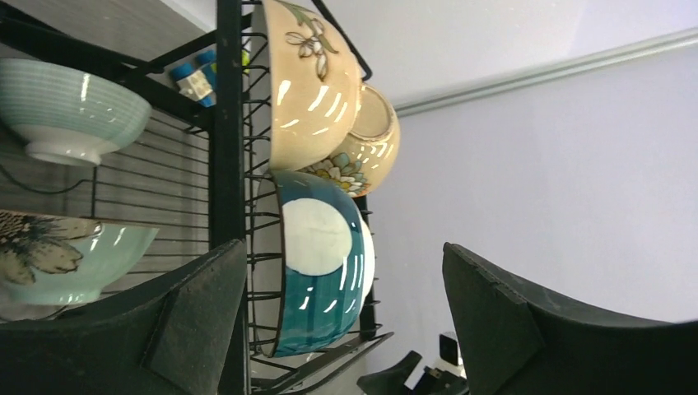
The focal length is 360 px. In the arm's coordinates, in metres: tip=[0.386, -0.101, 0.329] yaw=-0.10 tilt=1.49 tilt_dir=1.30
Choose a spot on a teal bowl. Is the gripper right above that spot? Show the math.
Teal bowl: pixel (309, 271)
Going straight down, the gripper lands at: (22, 298)
Error right in the picture ≈ 0.019 m
Error up in the picture ≈ -0.004 m
Picture right, in the arm's axes = (cos(yaw), sin(yaw)) = (cos(-0.10), sin(-0.10)) = (0.995, -0.100)
Picture up, in the arm's axes = (-sin(yaw), cos(yaw)) = (0.100, 0.995)
Move = error right · picture right + error up · picture up = 0.019 · (0.995, -0.100) + (-0.004) · (0.100, 0.995) = (0.019, -0.006) m
Goal = tip + move = (0.386, -0.101) + (0.019, -0.006) = (0.405, -0.107) m
Length of the move = √(0.019² + (-0.006)²) = 0.01992 m
Lined up (within 0.02 m)? 0.01992 < 0.02, so yes
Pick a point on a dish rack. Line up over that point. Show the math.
Dish rack: pixel (190, 155)
Going straight down, the gripper lands at: (22, 298)
Error right in the picture ≈ 0.140 m
Error up in the picture ≈ 0.230 m
Picture right, in the arm's axes = (cos(yaw), sin(yaw)) = (cos(-0.10), sin(-0.10)) = (0.995, -0.100)
Picture up, in the arm's axes = (-sin(yaw), cos(yaw)) = (0.100, 0.995)
Move = error right · picture right + error up · picture up = 0.140 · (0.995, -0.100) + 0.230 · (0.100, 0.995) = (0.162, 0.215) m
Goal = tip + move = (0.386, -0.101) + (0.162, 0.215) = (0.548, 0.114) m
Length of the move = √(0.162² + 0.215²) = 0.269 m
Already lined up (within 0.02 m)? 0.269 ≥ 0.02, so no
